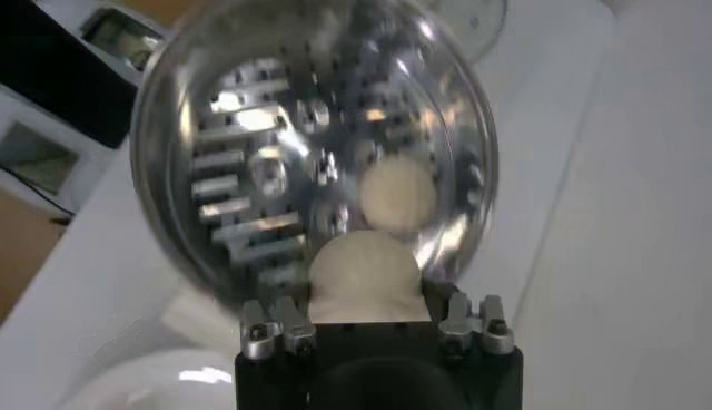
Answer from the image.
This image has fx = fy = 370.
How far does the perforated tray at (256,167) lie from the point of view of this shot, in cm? 34.5 cm
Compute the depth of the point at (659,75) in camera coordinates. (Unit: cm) 66.8 cm
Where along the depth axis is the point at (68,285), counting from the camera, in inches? 17.2 in
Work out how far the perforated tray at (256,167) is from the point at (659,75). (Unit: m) 0.749 m
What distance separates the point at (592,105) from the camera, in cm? 63.3 cm
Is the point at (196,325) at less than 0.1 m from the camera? no
